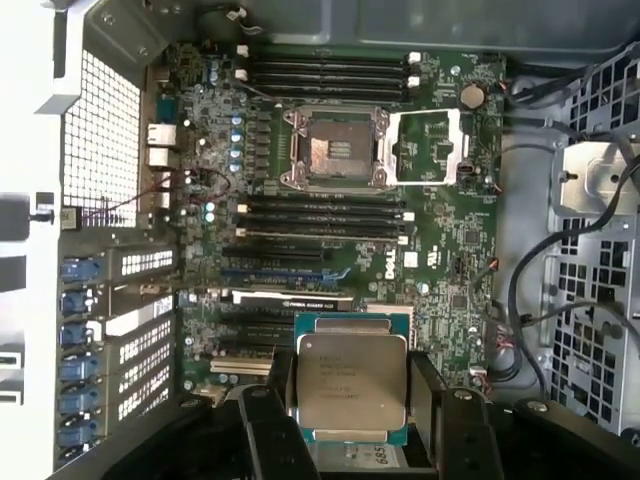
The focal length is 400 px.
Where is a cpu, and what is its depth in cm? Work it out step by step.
Pixel: (353, 379)
Edges: (347, 442), (350, 313)
Apparent span = sqrt((350 - 347)^2 + (442 - 313)^2) = 129 px
Actual span ≈ 5.1 cm
Depth = focal length * actual span / apparent span = 400 * 5.1 / 129 = 15.8 cm
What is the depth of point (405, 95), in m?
0.347
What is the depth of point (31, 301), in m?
0.210
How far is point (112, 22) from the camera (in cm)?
24.4
